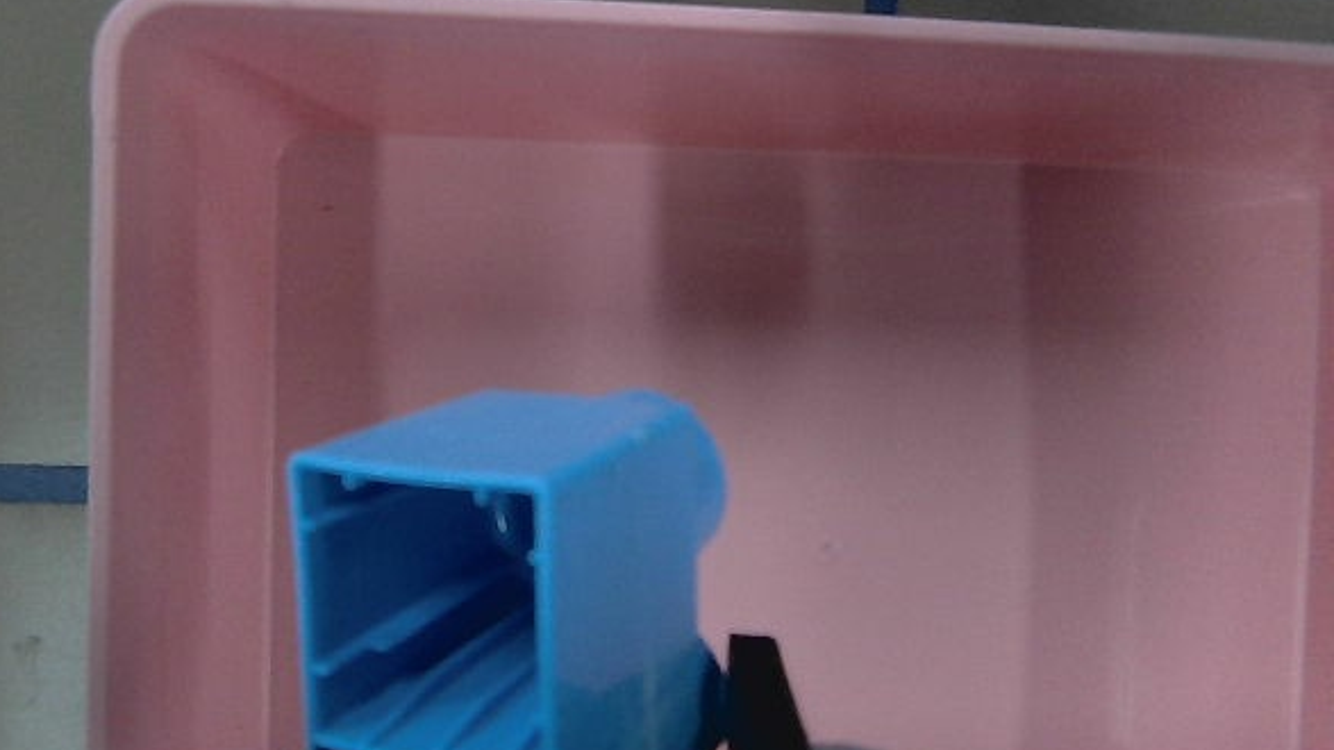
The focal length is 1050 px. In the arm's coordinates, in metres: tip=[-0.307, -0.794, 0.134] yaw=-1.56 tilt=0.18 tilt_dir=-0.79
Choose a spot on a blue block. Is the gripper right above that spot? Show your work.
Blue block: at (503, 619)
Going straight down, the gripper lands at: (694, 693)
Offset right in the picture ≈ -0.028 m
Offset up in the picture ≈ 0.008 m
Picture right, in the arm's axes = (cos(yaw), sin(yaw)) = (cos(-1.56), sin(-1.56)) = (0.011, -1.000)
Picture up, in the arm's axes = (-sin(yaw), cos(yaw)) = (1.000, 0.011)
Move = offset right · picture right + offset up · picture up = -0.028 · (0.011, -1.000) + 0.008 · (1.000, 0.011) = (0.008, 0.028) m
New position = tip + move = (-0.307, -0.794) + (0.008, 0.028) = (-0.299, -0.766) m
Distance to move = √(0.008² + 0.028²) = 0.029 m
Lined up (within 0.02 m)? 0.029 ≥ 0.02, so no
